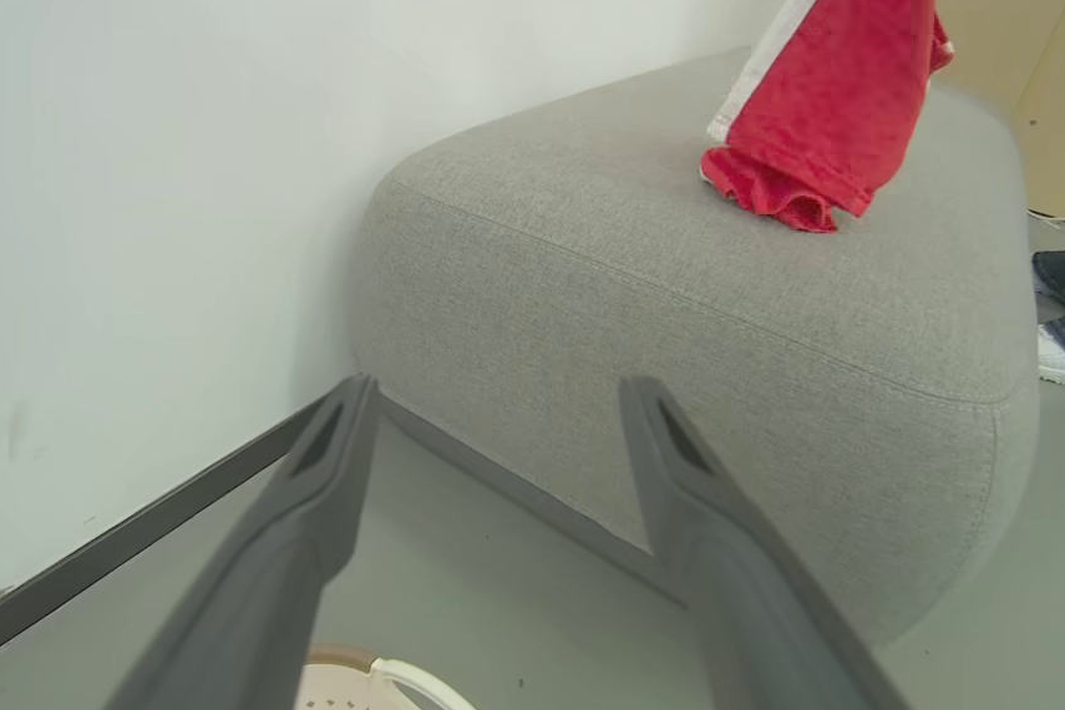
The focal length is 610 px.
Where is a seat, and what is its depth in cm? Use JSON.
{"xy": [710, 288], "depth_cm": 41.5}
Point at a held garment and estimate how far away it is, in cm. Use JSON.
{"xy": [825, 87], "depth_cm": 41.6}
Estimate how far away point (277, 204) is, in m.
0.537
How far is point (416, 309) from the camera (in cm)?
53.7
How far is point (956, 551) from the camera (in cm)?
37.2
